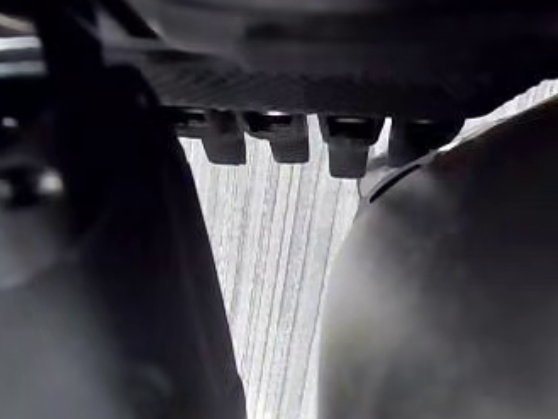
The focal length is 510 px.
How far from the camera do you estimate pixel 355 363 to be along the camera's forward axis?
7.5 centimetres

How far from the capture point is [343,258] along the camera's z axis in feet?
0.306

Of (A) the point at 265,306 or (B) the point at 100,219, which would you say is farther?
(A) the point at 265,306

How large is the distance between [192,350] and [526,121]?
59mm

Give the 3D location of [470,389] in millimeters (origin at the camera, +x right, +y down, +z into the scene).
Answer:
(22, 21, 57)

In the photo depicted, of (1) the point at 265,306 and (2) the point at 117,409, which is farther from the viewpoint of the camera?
(1) the point at 265,306

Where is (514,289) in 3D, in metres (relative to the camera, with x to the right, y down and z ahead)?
(0.028, 0.010, 0.058)

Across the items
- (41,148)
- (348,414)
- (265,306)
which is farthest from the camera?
(265,306)

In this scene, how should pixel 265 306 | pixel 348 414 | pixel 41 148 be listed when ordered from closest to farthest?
pixel 41 148 < pixel 348 414 < pixel 265 306

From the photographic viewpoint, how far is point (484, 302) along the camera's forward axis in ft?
0.199

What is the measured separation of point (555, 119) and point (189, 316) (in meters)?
0.057

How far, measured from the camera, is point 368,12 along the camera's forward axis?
0.054 metres

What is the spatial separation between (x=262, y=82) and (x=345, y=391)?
0.046 m

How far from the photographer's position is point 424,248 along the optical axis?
73mm

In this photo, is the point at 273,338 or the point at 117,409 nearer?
the point at 117,409

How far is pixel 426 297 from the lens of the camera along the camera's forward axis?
6.8 centimetres

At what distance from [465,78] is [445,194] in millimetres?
18

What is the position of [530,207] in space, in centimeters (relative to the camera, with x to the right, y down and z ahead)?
(3.2, 0.0, 6.2)

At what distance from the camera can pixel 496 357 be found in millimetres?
56

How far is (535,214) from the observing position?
0.061 metres

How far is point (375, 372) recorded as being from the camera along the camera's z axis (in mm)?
71

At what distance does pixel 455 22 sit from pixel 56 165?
0.144 ft

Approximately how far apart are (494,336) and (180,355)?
0.039 m
